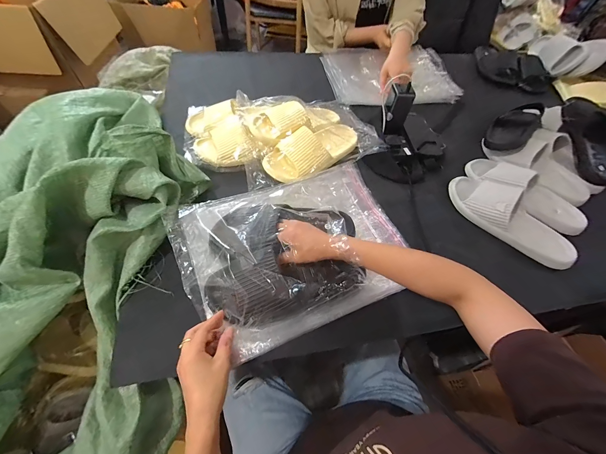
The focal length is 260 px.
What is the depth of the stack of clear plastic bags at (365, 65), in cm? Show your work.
Edge pixels: (328, 79), (449, 74)
Actual size across the line of sight ~ 40.1 cm
Apparent size = sqrt((449 - 328)**2 + (79 - 74)**2) = 121 px
Depth = focal length * actual size / apparent size = 260 * 40.1 / 121 = 86.2 cm
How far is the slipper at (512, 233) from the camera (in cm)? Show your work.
Edge pixels: (453, 179), (570, 267)
Actual size across the line of sight ~ 30.8 cm
Apparent size = sqrt((570 - 453)**2 + (267 - 179)**2) = 146 px
Depth = focal length * actual size / apparent size = 260 * 30.8 / 146 = 54.8 cm
